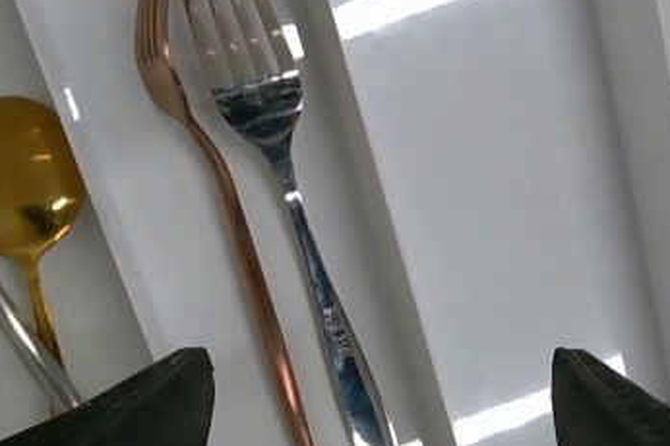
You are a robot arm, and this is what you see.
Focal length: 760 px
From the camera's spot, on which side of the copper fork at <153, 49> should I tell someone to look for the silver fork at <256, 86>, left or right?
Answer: Right
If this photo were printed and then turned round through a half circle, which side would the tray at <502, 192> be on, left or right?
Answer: Left
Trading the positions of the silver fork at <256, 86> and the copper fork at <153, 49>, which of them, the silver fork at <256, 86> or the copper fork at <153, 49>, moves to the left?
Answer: The silver fork
